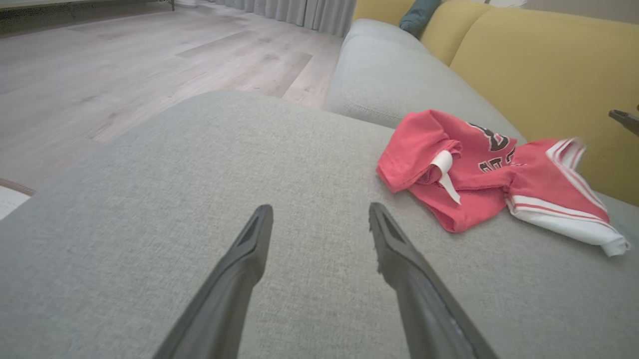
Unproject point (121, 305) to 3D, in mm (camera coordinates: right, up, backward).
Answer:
(-120, -70, -142)

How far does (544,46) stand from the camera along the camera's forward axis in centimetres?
73.6

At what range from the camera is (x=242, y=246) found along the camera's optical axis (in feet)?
0.27

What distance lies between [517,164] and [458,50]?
1.38 metres

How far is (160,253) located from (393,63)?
929 millimetres

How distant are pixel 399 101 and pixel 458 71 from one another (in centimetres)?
94.7

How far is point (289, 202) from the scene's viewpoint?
8.82 inches

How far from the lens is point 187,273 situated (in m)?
0.16

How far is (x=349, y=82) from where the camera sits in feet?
2.20

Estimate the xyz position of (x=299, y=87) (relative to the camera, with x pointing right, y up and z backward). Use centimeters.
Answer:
(-12.7, 64.9, -152.4)

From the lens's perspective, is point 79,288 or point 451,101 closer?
point 79,288

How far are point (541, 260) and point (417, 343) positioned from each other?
10.07 inches

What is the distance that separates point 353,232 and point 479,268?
11.4 cm

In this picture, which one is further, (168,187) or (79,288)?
(168,187)

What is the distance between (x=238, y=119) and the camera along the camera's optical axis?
32.8 cm

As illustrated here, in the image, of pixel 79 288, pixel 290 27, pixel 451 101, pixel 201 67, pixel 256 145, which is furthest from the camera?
pixel 290 27

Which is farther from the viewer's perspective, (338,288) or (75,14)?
(75,14)

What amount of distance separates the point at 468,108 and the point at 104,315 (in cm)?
80.2

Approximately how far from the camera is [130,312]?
0.460ft

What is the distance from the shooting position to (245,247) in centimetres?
8.1

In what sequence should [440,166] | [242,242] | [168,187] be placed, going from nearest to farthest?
[242,242]
[168,187]
[440,166]

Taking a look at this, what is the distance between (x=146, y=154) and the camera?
24.5cm

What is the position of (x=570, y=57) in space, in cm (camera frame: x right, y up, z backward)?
(69.7, 37.0, -63.1)
